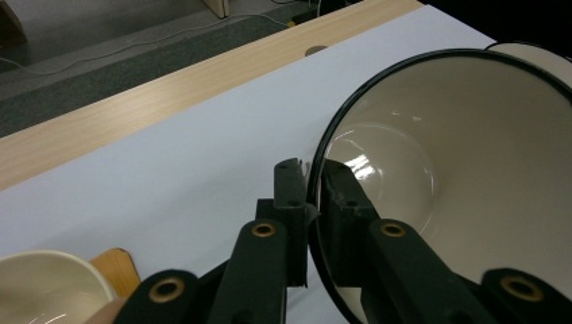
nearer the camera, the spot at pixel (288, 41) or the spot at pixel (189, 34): The spot at pixel (288, 41).
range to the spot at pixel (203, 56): 56.9 inches.
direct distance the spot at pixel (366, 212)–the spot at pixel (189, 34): 67.3 inches.
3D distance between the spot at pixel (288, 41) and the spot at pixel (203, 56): 44.4 inches.
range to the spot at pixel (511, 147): 5.0 inches.
